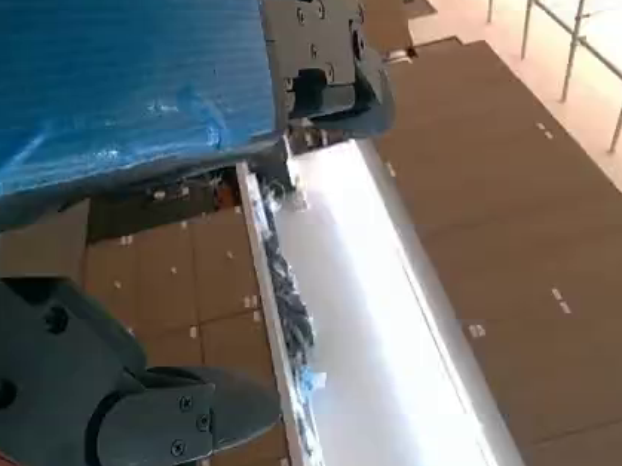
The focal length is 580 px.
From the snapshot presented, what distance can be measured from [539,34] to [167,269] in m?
3.353

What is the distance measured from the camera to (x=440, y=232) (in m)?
2.444

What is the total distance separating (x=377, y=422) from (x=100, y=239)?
5.373 feet

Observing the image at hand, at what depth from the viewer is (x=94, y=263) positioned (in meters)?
2.753

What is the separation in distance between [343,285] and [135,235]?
1.049 meters

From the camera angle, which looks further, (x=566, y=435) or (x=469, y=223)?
(x=469, y=223)

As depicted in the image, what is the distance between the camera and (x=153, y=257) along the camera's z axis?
2.708 m

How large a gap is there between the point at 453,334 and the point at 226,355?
0.873 meters

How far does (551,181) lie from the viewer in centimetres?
249.5

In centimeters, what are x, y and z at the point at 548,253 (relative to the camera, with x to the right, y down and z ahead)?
(90.7, 7.9, 224.6)

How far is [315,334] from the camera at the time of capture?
8.277 feet

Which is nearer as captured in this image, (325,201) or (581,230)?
(581,230)

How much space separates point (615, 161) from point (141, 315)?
270.4 cm

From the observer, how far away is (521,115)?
2.836 meters

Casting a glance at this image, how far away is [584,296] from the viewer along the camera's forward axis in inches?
81.76

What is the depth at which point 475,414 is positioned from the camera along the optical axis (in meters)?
1.946

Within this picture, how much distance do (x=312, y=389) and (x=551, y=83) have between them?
111.17 inches

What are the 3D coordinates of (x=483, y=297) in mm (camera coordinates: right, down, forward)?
(640, 242, 2174)

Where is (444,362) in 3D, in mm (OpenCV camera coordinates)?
(498, 486, 2156)

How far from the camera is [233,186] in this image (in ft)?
9.809

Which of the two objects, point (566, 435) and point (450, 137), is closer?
point (566, 435)
